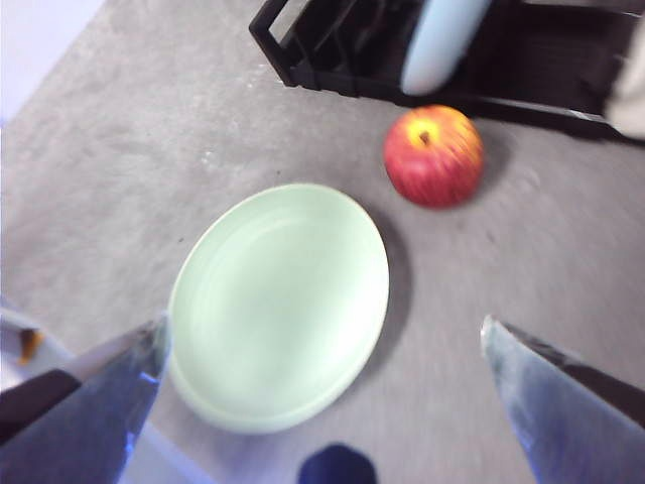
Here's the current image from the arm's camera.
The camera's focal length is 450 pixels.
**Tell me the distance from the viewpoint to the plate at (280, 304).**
About 38.6 cm.

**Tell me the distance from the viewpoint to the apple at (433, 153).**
About 31.4 cm.

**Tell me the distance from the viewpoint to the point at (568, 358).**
About 10.5 cm.

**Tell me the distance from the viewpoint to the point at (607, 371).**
About 27.5 cm.

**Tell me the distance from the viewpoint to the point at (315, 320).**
About 36.7 cm.

